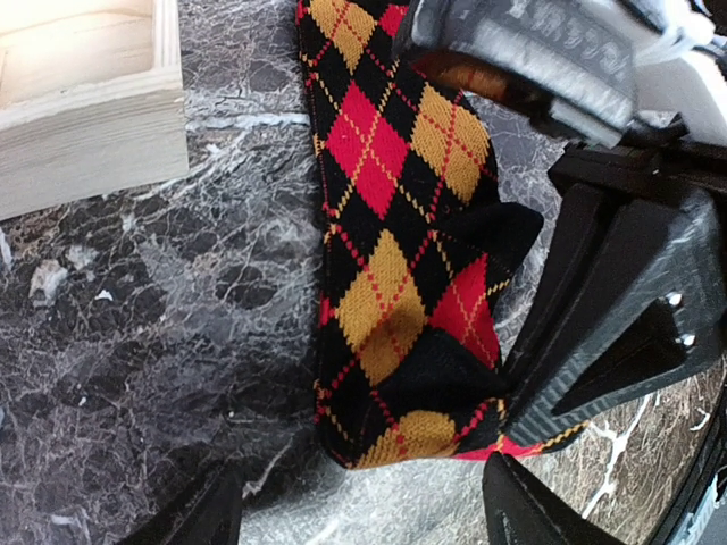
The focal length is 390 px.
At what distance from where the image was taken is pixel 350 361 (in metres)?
0.129

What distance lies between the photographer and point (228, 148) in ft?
0.430

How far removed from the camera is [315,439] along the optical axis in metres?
0.125

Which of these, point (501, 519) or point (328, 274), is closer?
point (501, 519)

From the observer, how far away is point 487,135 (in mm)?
164

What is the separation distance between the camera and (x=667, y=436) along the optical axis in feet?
0.675

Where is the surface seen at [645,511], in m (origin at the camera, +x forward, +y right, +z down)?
(0.189, 0.211, 0.171)

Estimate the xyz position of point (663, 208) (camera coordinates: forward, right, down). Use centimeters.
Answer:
(7.8, 8.1, -1.7)

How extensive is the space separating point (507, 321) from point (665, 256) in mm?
91

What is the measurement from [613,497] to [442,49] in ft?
0.844

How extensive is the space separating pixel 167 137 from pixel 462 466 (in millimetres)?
158

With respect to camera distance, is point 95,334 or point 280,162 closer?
point 95,334

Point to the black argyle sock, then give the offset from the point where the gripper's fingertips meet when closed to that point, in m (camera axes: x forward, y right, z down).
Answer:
(398,261), offset (0.048, 0.014, -0.058)

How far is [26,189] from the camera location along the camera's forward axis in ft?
0.282

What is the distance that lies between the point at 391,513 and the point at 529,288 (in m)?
0.116

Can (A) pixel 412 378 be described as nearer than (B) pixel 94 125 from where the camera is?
No

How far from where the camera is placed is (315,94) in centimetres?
14.2

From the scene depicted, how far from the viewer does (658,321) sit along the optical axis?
0.321ft
